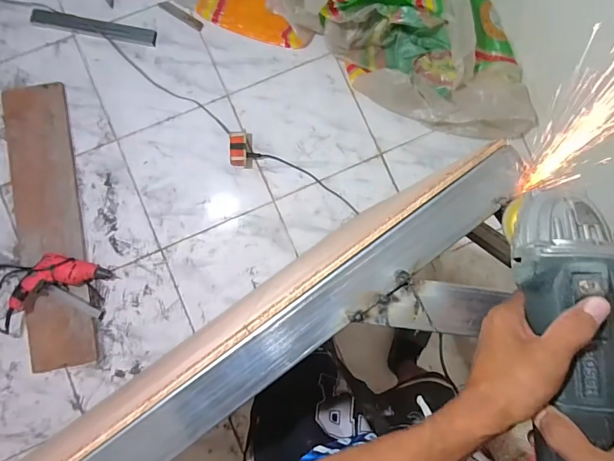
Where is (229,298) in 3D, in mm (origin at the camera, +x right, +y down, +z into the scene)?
(-246, 212, 1224)

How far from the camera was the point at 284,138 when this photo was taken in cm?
125.8

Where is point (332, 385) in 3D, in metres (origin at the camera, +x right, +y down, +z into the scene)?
(0.033, 0.200, 0.507)

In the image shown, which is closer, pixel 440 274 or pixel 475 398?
pixel 475 398

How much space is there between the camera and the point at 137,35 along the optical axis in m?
1.212

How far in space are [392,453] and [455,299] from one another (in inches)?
6.36

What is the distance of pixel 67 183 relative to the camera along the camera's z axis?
46.91 inches

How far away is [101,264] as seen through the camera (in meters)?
1.174

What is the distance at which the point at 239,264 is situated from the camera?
1.228 meters

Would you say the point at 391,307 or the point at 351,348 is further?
the point at 351,348

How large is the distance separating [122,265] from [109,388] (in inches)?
14.06

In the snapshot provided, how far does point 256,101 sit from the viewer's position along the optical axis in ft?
4.130

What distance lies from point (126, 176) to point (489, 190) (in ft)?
3.735

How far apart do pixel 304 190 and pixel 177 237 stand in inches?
17.03

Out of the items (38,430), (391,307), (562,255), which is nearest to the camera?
(562,255)

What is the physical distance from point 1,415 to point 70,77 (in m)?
1.035

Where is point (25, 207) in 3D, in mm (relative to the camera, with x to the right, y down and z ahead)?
(-866, -72, 1172)

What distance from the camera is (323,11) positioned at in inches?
41.37

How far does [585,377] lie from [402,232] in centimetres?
18.2

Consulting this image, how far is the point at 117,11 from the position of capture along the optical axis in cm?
123.2

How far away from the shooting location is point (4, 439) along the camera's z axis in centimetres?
113.8

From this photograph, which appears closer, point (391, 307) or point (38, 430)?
point (391, 307)

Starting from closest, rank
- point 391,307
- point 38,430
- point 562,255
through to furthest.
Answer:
point 562,255 < point 391,307 < point 38,430
